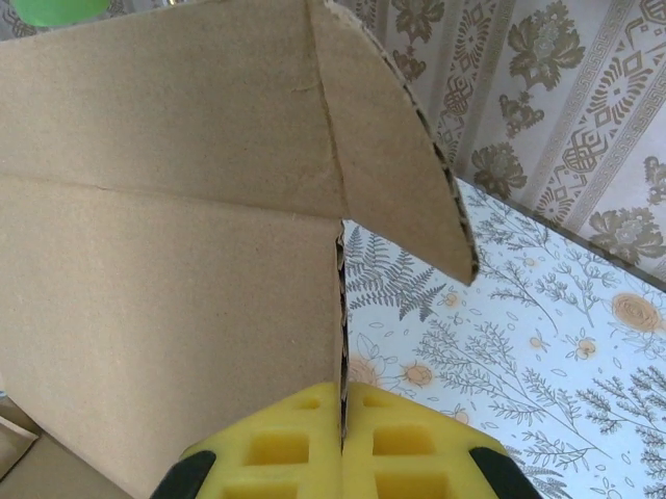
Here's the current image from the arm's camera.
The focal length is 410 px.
point (x=541, y=252) z-depth = 410 millimeters
relative depth point (x=533, y=250) wrt point (x=633, y=425) = 110 millimeters
point (x=255, y=33) camera depth = 76 millimeters
point (x=163, y=176) distance from viewpoint = 110 millimeters
camera-to-point (x=526, y=405) distance = 313 millimeters
camera-to-point (x=573, y=321) distance = 359 millimeters
distance from point (x=163, y=176) to point (x=526, y=405) = 315 millimeters
